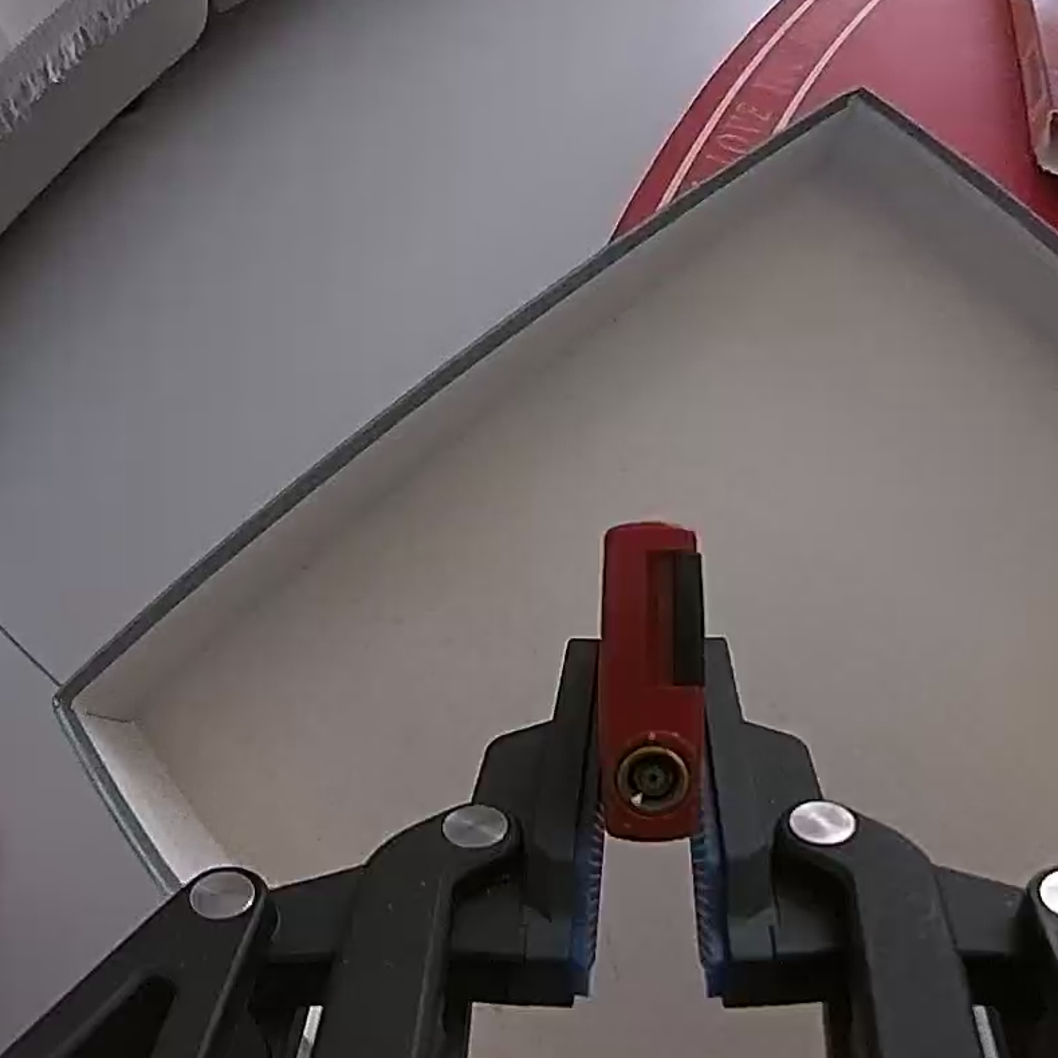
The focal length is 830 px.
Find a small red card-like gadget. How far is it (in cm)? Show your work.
Position in the image: (649, 691)
Opposite edges: (650, 523), (650, 840)
Size in pixels = 840 − 523 = 317 px
Physical size ≈ 3.3 cm
Depth = focal length × physical size ÷ size in pixels = 830 × 3.3 ÷ 317 = 8.6 cm
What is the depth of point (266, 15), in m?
0.939
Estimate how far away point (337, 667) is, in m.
0.187
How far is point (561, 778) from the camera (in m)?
0.084
